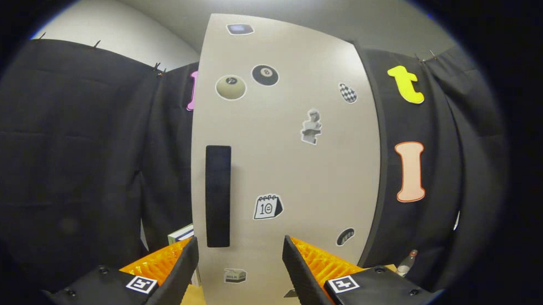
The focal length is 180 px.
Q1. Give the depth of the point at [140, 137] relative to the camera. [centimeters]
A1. That's 85.6 centimeters.

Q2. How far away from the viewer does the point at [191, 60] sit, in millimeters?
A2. Approximately 1776 millimeters.

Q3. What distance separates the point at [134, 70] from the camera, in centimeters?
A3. Looks like 82.4 centimeters.

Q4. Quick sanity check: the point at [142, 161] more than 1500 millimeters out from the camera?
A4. No.

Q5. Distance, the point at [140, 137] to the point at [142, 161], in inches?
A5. The distance is about 6.8 inches.

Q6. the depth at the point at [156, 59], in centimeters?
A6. The point at [156, 59] sits about 123.1 centimeters away.

